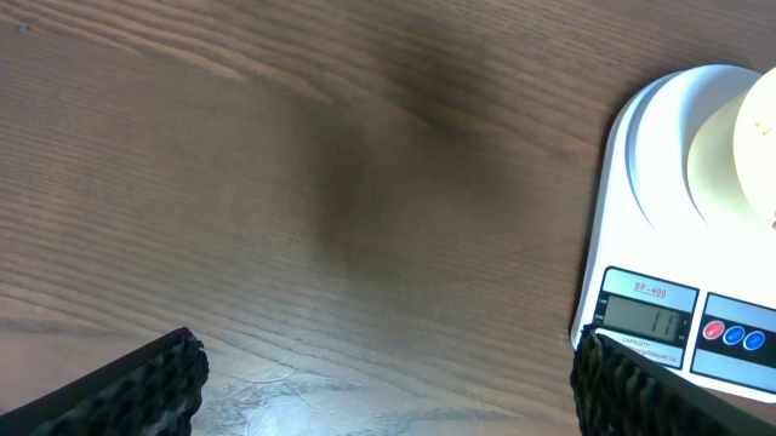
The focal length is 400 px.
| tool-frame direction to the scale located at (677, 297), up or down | Down. |
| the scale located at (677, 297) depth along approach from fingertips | 13.9 cm. |
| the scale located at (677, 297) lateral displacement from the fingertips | 19.0 cm to the right. |
